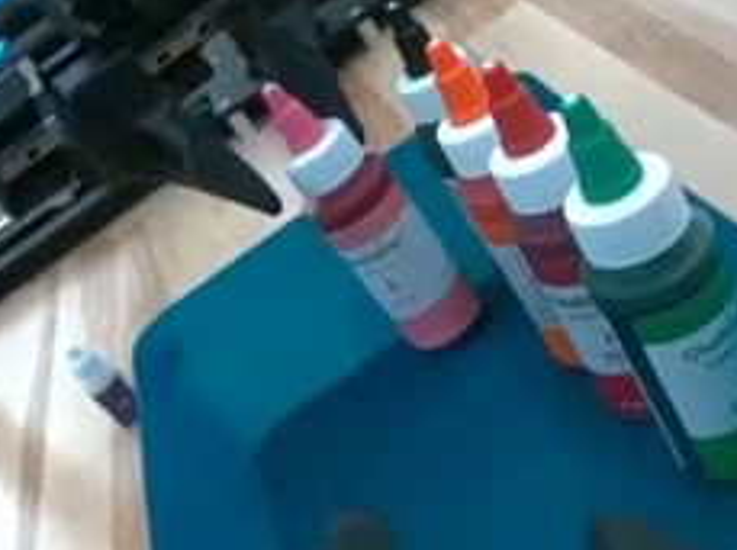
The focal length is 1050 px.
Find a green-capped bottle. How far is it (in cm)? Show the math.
Location: (658, 278)
Endpoints: (605, 312), (725, 259)
Size in pixels = sqrt((725 - 605)**2 + (312 - 259)**2) = 131 px
True size ~ 3.1 cm
Depth = focal length * true size / size in pixels = 1050 * 3.1 / 131 = 24.8 cm
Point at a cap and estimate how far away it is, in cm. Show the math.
Location: (522, 120)
Endpoints: (490, 62), (533, 149)
Size in pixels = sqrt((533 - 490)**2 + (149 - 62)**2) = 97 px
True size ~ 2.5 cm
Depth = focal length * true size / size in pixels = 1050 * 2.5 / 97 = 27.1 cm
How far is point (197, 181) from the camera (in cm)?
38.5
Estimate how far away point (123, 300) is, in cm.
63.3
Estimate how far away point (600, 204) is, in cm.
24.6
